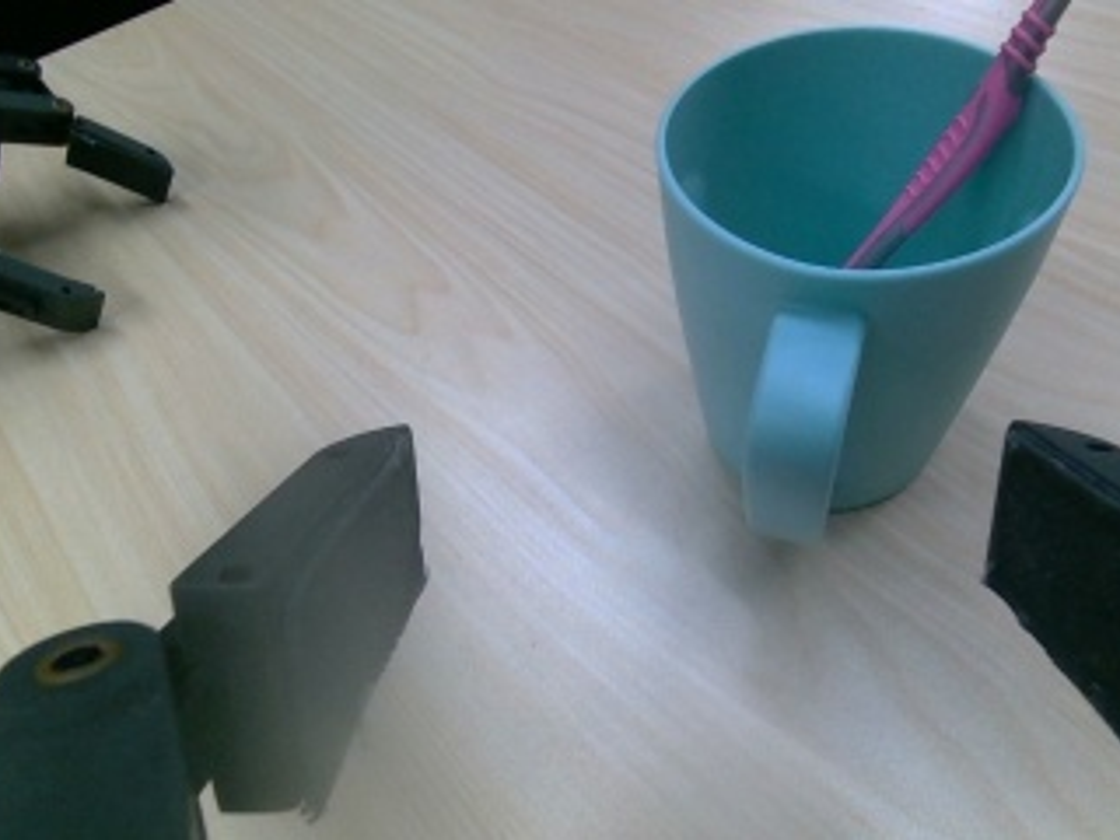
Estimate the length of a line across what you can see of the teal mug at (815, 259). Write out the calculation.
Real size ≈ 8.0 cm
Endpoints: (659, 174), (988, 354)
Apparent size = √((988 - 659)² + (354 - 174)²) = 375 px
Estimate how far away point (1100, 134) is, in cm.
30.6
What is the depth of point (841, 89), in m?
0.193
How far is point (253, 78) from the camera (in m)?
0.409
